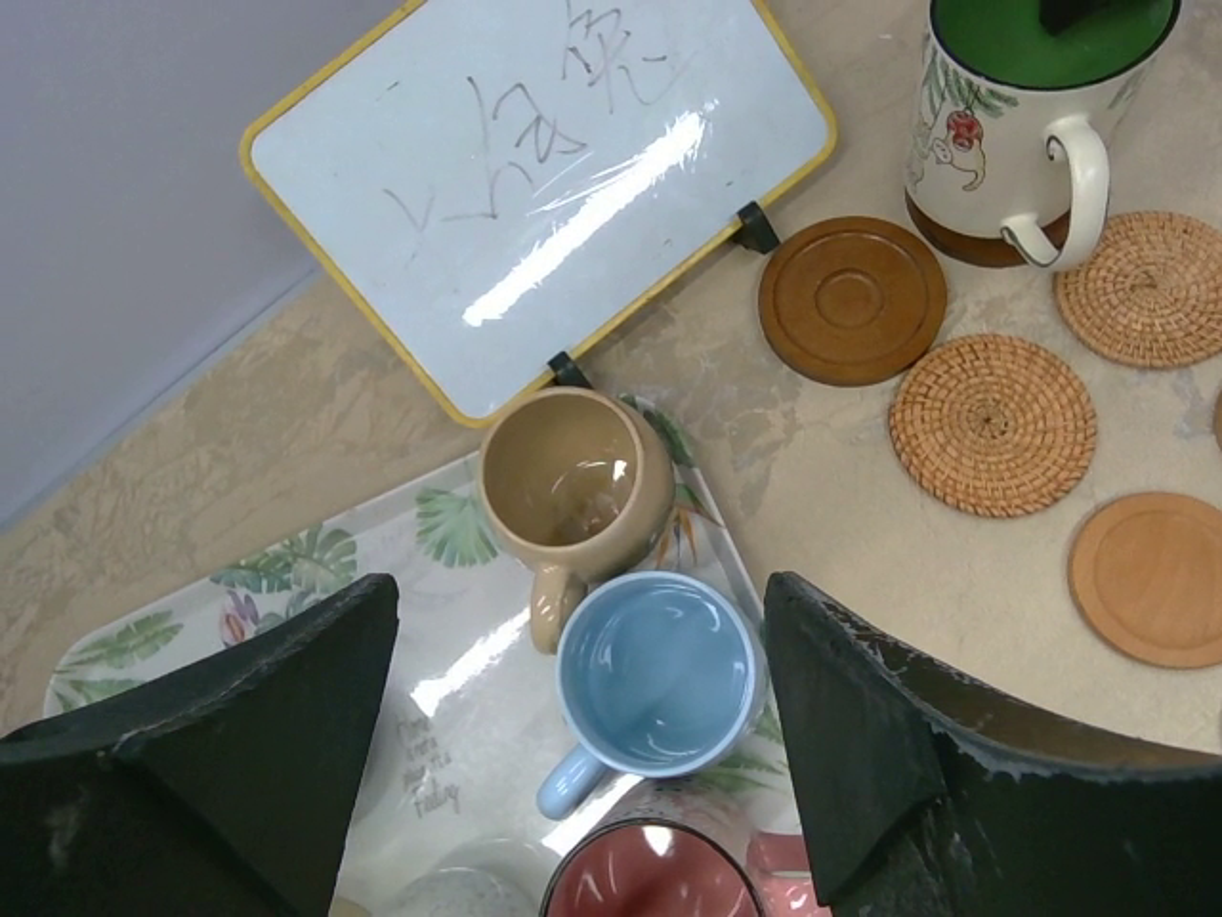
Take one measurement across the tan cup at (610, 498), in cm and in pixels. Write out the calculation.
Real size: about 9.2 cm
Opposite edges: (500, 539), (672, 476)
Apparent size = sqrt((672 - 500)^2 + (539 - 476)^2) = 183 px
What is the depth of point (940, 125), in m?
0.371
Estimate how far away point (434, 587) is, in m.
0.455
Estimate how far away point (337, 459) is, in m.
0.501
